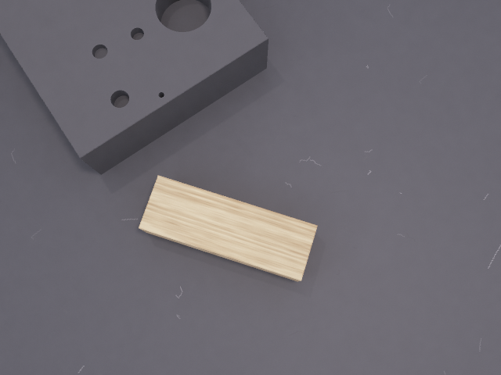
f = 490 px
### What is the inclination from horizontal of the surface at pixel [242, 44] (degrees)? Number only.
0

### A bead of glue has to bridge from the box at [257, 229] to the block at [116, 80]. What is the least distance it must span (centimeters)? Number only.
4.0

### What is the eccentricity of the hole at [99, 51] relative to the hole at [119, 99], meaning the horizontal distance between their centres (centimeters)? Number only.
4.6

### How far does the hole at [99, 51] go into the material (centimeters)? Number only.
0.6

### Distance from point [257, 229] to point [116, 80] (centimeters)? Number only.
16.9

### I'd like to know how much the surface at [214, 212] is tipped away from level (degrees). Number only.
0

